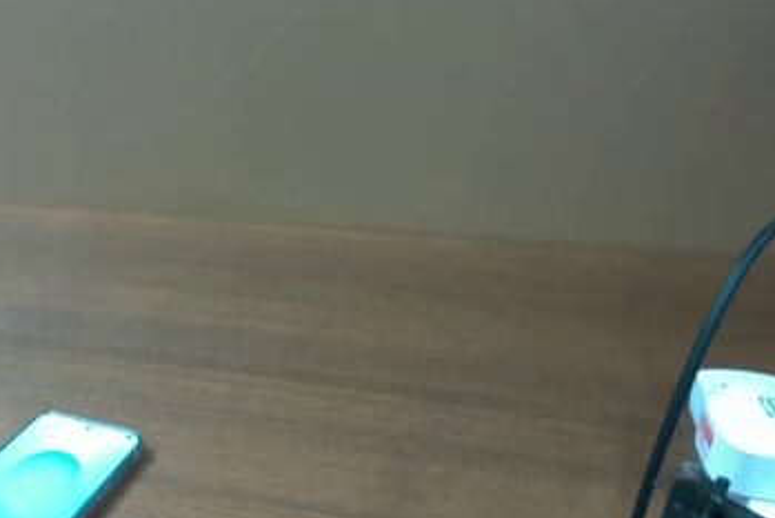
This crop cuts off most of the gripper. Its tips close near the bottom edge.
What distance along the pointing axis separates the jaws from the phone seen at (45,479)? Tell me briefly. Still 8.0 in.
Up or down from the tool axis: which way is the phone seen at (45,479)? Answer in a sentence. Shift down.
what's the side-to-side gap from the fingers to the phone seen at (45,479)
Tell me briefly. Around 5.3 in to the left.
